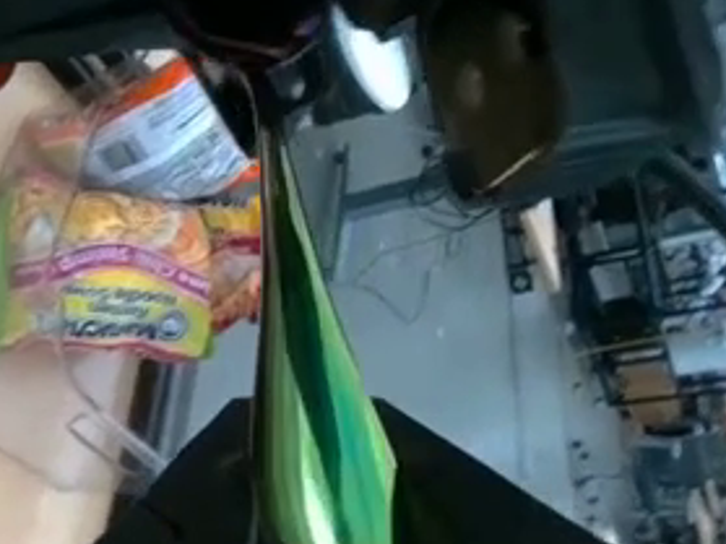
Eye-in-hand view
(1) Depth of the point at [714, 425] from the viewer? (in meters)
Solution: 4.991 meters
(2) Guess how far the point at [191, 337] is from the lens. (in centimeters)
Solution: 50.4 centimeters
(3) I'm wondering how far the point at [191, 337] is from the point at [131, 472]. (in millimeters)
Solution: 116 millimeters
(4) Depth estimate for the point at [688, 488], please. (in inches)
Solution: 194.4 inches
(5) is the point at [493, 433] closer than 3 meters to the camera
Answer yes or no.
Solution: no
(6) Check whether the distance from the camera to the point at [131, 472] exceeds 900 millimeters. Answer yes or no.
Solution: no
